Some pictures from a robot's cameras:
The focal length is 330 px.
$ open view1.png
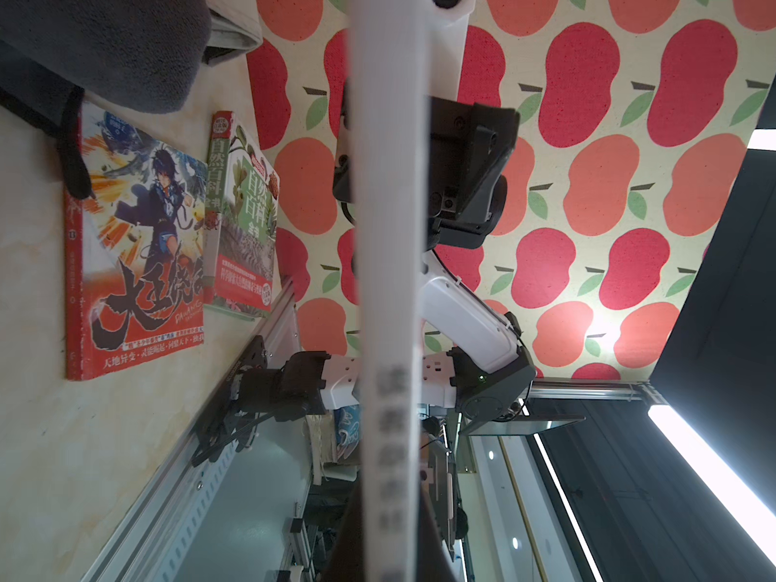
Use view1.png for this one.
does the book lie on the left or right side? Left.
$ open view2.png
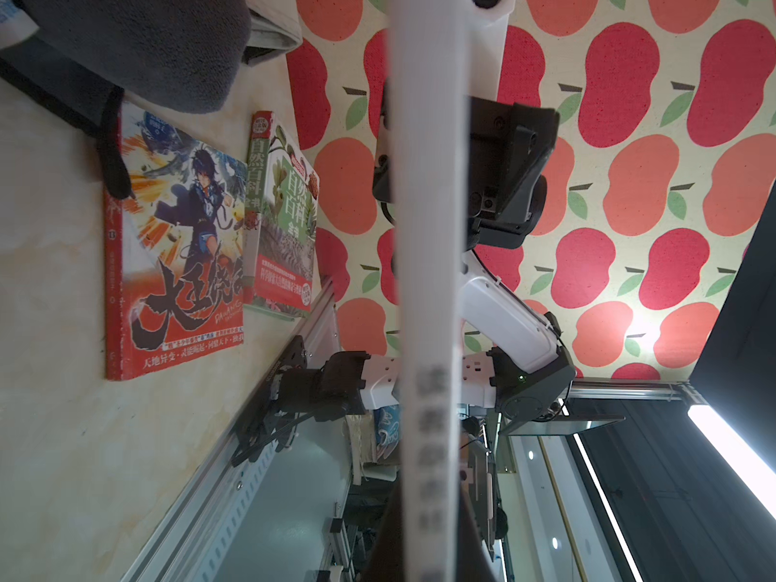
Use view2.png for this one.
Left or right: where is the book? Left.
